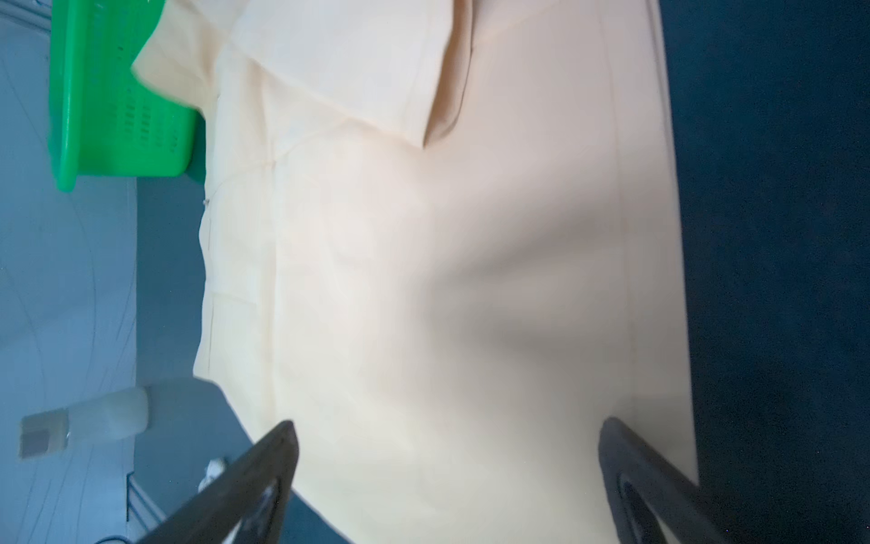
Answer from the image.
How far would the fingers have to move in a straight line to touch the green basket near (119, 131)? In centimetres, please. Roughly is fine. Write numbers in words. forty-two centimetres
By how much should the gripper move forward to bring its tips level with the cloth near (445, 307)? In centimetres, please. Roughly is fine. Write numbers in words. five centimetres
